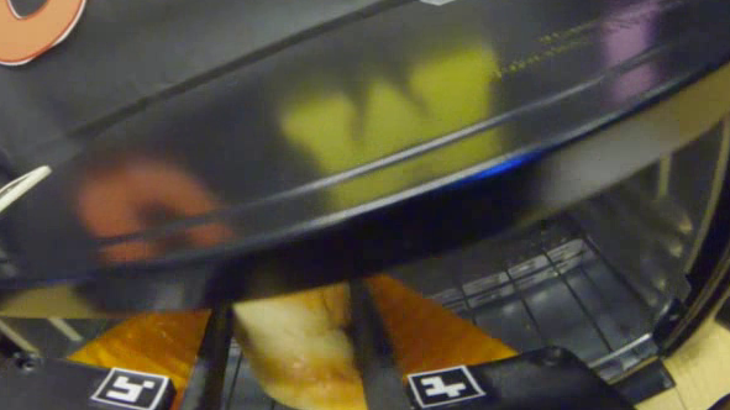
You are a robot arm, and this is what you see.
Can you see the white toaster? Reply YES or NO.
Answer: NO
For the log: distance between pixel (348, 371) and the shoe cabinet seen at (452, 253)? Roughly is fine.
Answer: Can't see any shoe cabinet
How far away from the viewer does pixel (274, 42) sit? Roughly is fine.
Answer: Approximately 48 cm
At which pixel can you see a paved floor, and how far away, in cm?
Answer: No paved floor in this image
